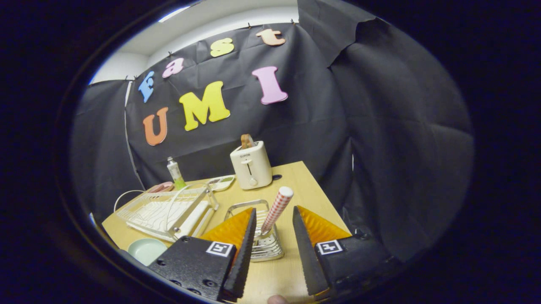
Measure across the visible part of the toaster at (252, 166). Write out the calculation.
Physical span ≈ 13.4 cm
Opposite edges: (234, 172), (269, 161)
Apparent span = √((269 - 234)² + (172 - 161)²) = 37 px
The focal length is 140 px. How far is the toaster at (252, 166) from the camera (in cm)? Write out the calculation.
Depth = focal length · physical span / apparent span = 140 · 13.4 / 37 = 50.7 cm
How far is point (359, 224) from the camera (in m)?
0.726
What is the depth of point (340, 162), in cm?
83.1
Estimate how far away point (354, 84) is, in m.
0.513
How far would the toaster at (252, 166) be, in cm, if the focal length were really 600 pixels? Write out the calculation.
Depth = focal length · physical span / apparent span = 600 · 13.4 / 37 = 217.3 cm
